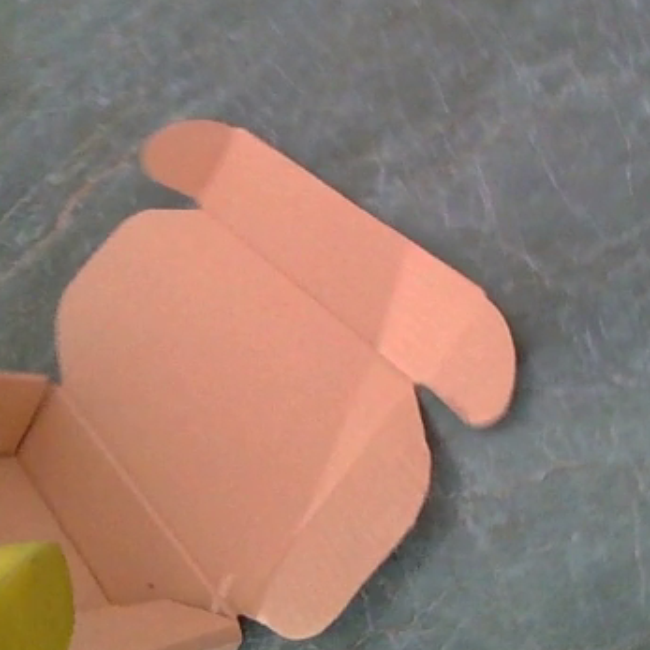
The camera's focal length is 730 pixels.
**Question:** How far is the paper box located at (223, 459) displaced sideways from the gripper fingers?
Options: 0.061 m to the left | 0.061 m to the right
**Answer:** 0.061 m to the left

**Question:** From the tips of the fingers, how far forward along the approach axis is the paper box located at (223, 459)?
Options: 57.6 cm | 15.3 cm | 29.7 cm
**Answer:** 15.3 cm

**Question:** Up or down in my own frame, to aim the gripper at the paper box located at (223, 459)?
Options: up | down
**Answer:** down

